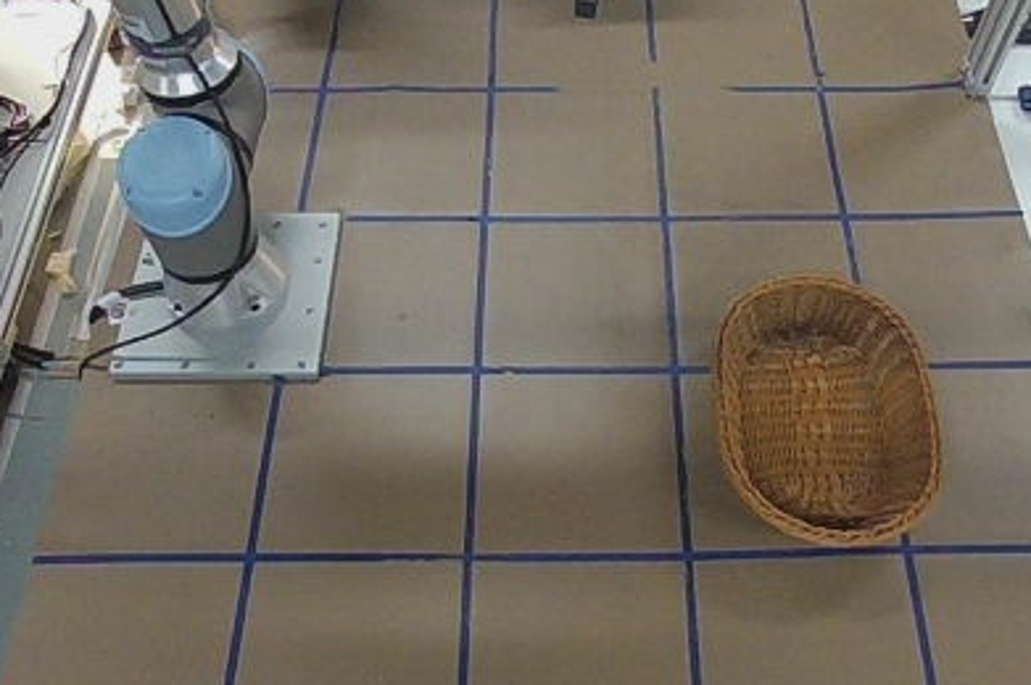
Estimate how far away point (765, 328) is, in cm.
118.2
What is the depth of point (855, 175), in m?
1.341
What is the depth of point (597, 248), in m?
1.277
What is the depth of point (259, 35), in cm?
147.3
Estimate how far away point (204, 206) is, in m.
1.031
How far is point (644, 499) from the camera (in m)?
1.099
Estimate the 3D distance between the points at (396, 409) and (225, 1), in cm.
80.7
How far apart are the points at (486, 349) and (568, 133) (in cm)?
38.4
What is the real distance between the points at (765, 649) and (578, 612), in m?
0.198
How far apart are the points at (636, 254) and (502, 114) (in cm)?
31.4
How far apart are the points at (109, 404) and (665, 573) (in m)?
0.685
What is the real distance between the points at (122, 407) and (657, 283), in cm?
67.2
